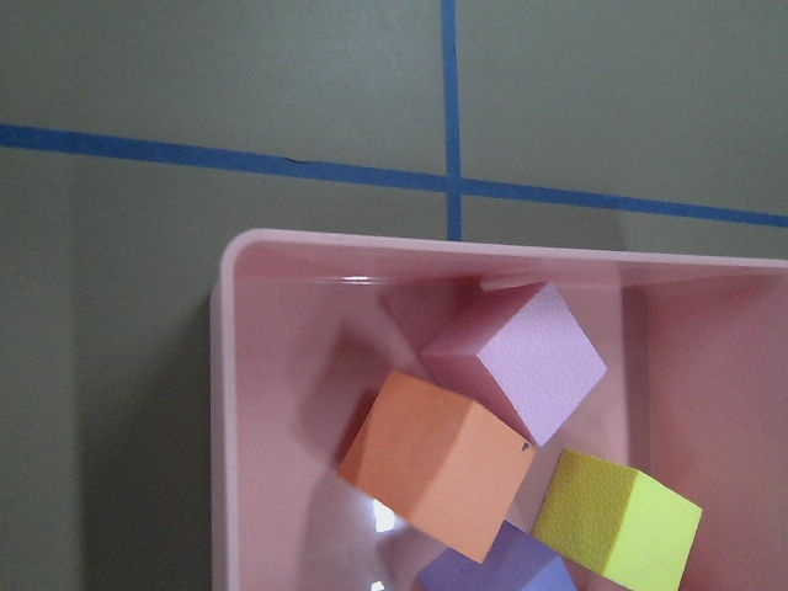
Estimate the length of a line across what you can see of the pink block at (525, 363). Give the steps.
Actual size ≈ 8.3 cm
Endpoints: (469, 306), (571, 411)
Size in the image = √((571 - 469)² + (411 - 306)²) = 146 px
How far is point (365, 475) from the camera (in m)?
0.289
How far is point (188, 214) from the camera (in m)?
0.286
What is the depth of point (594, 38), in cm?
40.2
